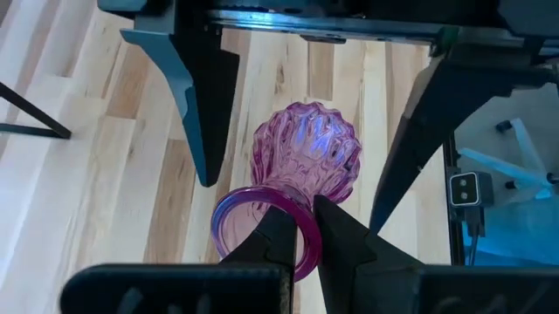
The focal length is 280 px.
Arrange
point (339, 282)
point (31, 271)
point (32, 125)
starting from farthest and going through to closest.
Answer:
1. point (32, 125)
2. point (31, 271)
3. point (339, 282)

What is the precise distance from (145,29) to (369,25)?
0.287 feet

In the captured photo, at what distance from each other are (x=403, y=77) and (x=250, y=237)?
0.468 meters

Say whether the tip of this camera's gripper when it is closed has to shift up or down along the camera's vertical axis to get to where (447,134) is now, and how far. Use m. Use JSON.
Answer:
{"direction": "up", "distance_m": 0.028}

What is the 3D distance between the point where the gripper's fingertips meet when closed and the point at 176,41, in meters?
0.085

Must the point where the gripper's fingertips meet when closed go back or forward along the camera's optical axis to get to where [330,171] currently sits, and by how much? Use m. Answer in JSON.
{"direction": "forward", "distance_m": 0.020}

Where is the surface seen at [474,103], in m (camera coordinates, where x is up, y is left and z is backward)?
(0.018, -0.062, -0.090)

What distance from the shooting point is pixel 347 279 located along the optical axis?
0.063 m

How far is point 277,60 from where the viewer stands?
1.402ft

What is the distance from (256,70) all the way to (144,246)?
0.915ft

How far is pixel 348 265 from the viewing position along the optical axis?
6.3cm

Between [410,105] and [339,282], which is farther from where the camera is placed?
[410,105]

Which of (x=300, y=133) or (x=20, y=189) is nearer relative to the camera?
(x=300, y=133)

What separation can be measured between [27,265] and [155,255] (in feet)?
0.430

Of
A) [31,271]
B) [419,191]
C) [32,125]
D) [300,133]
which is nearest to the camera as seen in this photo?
[300,133]

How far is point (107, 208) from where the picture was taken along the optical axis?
1.098ft

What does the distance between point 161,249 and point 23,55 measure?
30.9cm

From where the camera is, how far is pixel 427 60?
1.568ft

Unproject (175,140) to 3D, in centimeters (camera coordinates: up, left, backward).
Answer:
(2.5, 13.8, -37.0)

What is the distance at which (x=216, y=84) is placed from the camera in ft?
0.467

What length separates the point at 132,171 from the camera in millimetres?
350

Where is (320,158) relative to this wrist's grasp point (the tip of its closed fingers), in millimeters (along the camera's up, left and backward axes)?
(20, -8, -20)

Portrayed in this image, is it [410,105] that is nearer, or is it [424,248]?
[410,105]

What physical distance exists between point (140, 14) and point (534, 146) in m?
2.012

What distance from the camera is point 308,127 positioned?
0.439ft

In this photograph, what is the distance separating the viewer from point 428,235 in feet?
1.304

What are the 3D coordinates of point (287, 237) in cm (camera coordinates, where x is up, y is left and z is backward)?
(-2.0, -0.2, -7.1)
